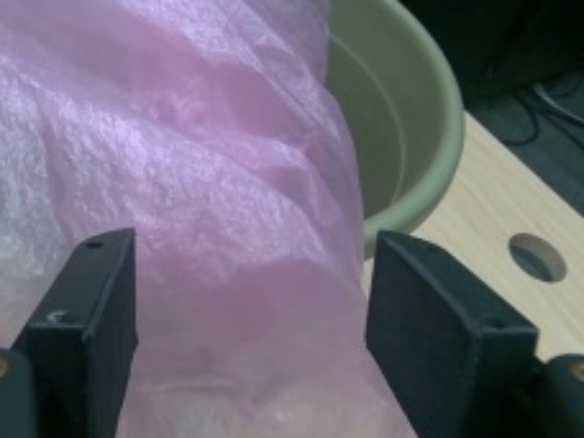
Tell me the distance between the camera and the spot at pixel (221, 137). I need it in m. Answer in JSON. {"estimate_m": 0.143}
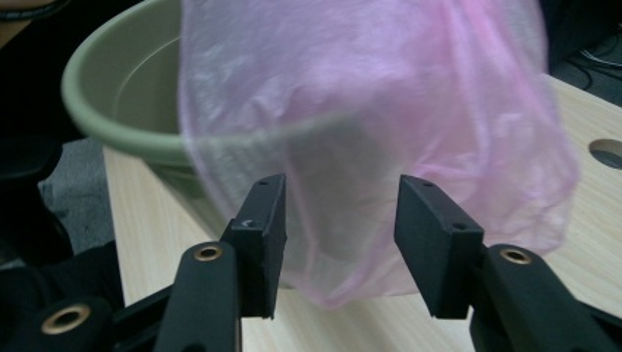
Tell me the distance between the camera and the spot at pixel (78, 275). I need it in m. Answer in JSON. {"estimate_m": 0.417}
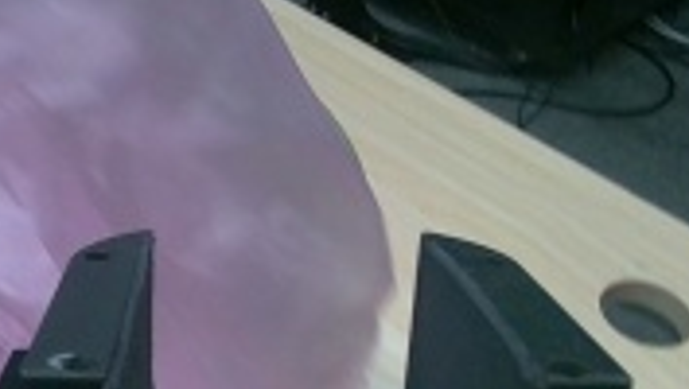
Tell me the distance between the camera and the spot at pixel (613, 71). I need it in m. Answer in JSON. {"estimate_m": 2.000}
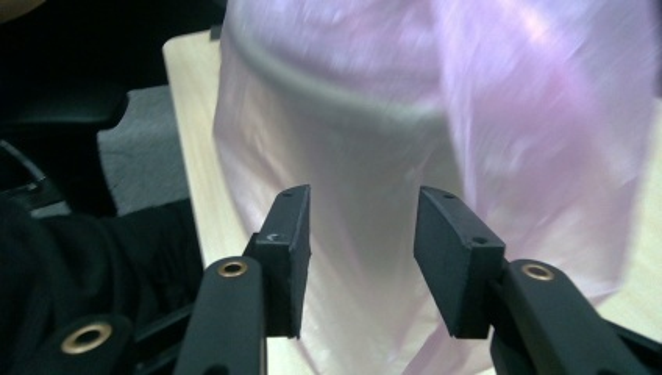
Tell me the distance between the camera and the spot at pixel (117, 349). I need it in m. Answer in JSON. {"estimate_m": 0.052}
